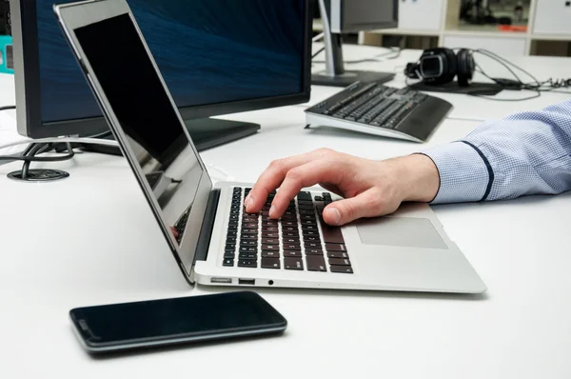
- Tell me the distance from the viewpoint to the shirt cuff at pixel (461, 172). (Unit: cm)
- roughly 106 centimeters
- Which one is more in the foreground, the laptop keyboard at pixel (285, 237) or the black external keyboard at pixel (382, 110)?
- the laptop keyboard
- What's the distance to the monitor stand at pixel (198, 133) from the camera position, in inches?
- roughly 50 inches
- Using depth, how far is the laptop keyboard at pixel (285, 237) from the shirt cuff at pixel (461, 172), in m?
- roughly 0.24 meters
